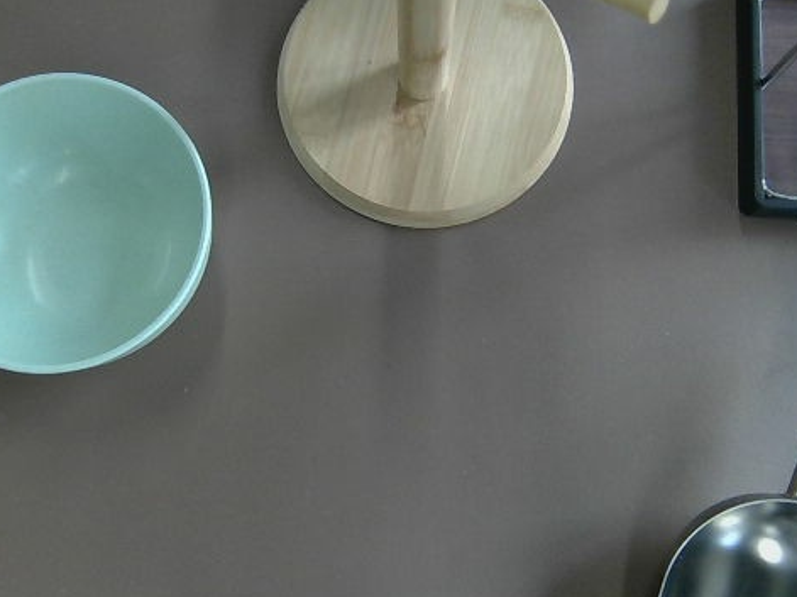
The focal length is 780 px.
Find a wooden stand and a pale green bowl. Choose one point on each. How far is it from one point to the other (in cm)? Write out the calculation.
Wooden stand: pixel (427, 65), depth: about 35.9 cm
Pale green bowl: pixel (54, 220), depth: about 38.4 cm
Gap in the image plane: about 19.4 cm
Depth gap = 38.4 - 35.9 = 2.5 cm
Distance = sqrt(gap in the image plane^2 + depth gap^2) = sqrt(19.4^2 + 2.5^2) = 19.6 cm
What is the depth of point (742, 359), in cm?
38.1
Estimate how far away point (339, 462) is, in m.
0.374
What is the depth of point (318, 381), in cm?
38.1
